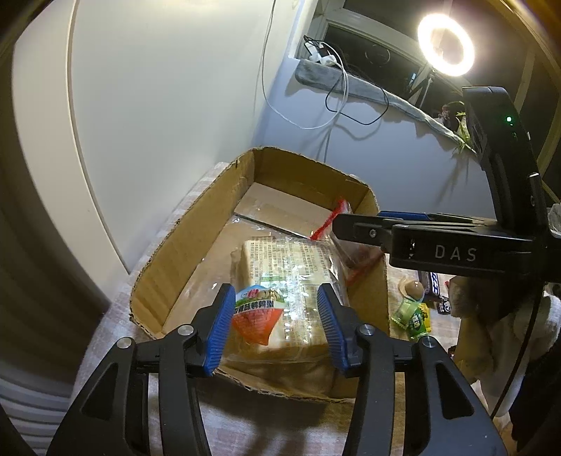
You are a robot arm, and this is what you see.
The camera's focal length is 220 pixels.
1. Which is farther out, the spot at pixel (x=217, y=92) or the spot at pixel (x=124, y=292)? Reply in plain English.
The spot at pixel (x=217, y=92) is the farther one.
2. what depth is the spot at pixel (x=231, y=355) at
(in centimetres) Reply in plain English.
Roughly 13.7 cm from the viewpoint.
3. Compute the depth of the spot at pixel (x=186, y=346) in camera coordinates. (in centimetres) Reply in plain English.
Roughly 6.9 cm from the viewpoint.
4. Measure how far the spot at pixel (x=124, y=292) and the spot at pixel (x=275, y=348) are from each other. (in centimetres) Reply in plain English.
About 15.2 cm, straight-line.
5. How far is it from the spot at pixel (x=186, y=346) over to the spot at pixel (x=231, y=355)? (in centimetres) Reply in plain English.
Around 8.1 cm, point to point.
6. What's the distance to the spot at pixel (x=275, y=348) from the camera position? (in centimetres) Reply in plain English.
Maybe 13.1 cm.
7. How far away from the viewer does the spot at pixel (x=258, y=417) sit? (in centimetres) Reply in plain English.
That's 12.2 cm.
8. Between the spot at pixel (x=217, y=92) and the spot at pixel (x=258, y=417), how far is it? (in centimetres) Reply in plain English.
Best guess: 36.8 cm.
